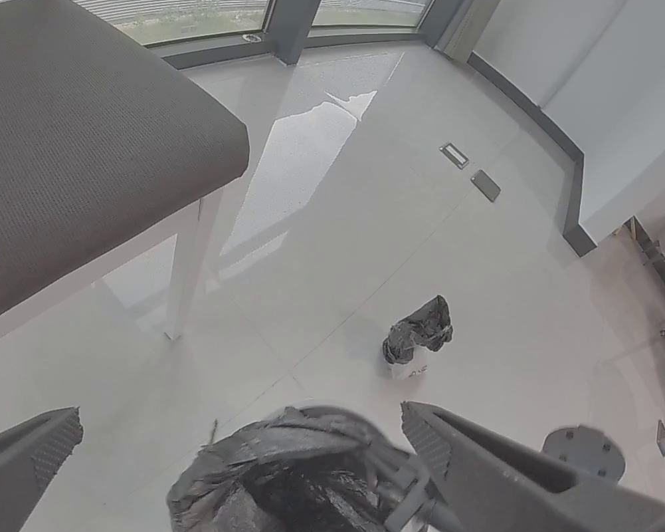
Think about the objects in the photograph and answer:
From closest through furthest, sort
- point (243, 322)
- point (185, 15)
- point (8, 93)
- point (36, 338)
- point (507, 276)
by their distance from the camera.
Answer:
1. point (8, 93)
2. point (36, 338)
3. point (243, 322)
4. point (185, 15)
5. point (507, 276)

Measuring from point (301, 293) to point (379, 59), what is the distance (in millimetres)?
1445

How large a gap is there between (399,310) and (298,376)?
0.305m

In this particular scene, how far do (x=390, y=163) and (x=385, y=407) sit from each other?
2.463ft

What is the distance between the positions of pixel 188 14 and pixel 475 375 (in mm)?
1307

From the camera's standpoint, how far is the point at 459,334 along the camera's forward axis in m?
0.876

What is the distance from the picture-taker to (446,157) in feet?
4.313

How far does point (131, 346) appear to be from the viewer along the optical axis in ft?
1.660

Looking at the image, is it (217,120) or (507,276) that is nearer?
(217,120)

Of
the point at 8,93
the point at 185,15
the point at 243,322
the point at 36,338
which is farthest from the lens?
the point at 185,15

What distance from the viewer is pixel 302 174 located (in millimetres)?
904

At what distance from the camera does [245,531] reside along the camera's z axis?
26.6 centimetres

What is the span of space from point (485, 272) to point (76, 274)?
1081 millimetres

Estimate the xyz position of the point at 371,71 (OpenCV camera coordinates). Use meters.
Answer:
(0.220, -0.880, 1.482)

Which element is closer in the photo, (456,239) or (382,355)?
(382,355)

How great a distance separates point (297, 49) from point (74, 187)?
1.273 metres

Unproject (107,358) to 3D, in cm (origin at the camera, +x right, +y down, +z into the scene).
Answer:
(-36.0, 16.2, 47.7)

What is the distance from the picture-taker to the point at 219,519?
262 millimetres

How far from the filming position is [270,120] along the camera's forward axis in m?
0.968

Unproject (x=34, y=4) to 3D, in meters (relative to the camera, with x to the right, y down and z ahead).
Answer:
(-0.299, -0.288, 0.212)

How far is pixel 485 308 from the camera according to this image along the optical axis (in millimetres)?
972

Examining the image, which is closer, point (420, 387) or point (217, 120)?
point (217, 120)

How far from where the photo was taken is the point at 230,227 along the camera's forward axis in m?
0.718
